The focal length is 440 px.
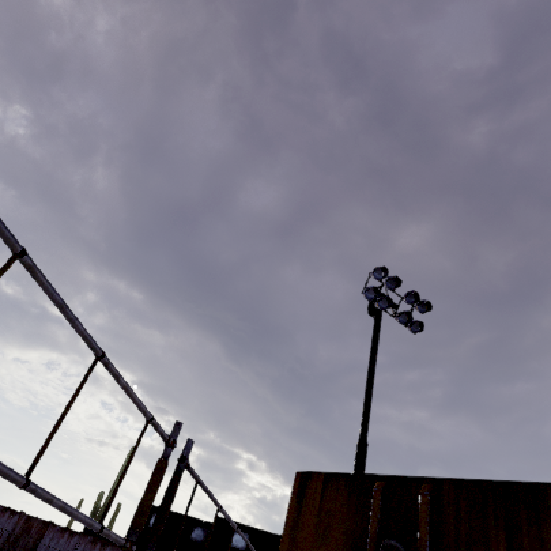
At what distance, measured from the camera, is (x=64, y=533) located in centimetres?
2386

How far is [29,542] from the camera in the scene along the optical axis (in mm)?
23826

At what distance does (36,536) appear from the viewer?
78.6 ft

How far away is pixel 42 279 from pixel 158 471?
4.72 ft

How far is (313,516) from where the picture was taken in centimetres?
331

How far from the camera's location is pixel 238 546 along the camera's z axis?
24.7 m

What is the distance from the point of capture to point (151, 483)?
2402mm

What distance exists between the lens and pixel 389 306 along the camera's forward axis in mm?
15652

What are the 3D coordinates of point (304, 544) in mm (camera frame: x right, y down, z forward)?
(198, 1873, 3219)

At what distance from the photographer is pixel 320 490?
3401 mm

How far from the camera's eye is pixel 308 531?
10.7 feet

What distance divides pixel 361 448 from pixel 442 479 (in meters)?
11.1

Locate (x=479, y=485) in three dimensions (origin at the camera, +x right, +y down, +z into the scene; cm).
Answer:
(123, 125, 276)

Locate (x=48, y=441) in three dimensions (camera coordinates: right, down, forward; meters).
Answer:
(-0.82, 0.59, 1.61)
